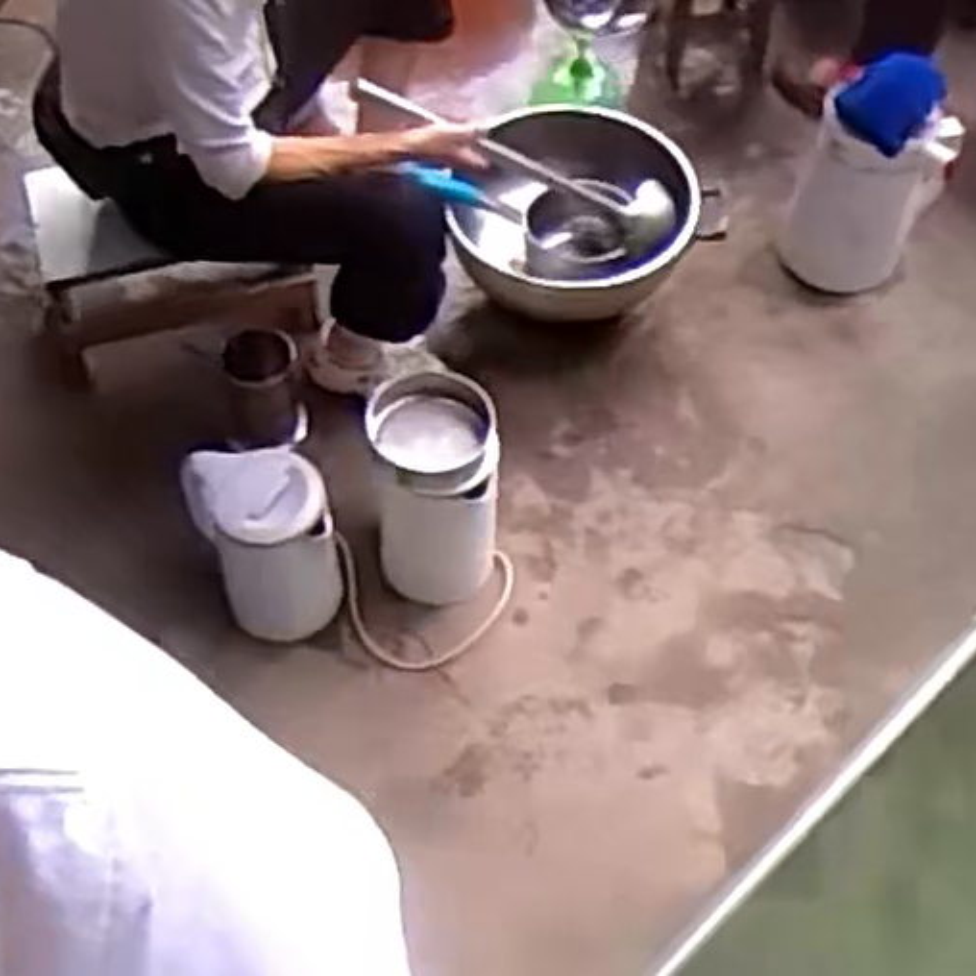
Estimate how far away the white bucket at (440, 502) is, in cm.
172.3
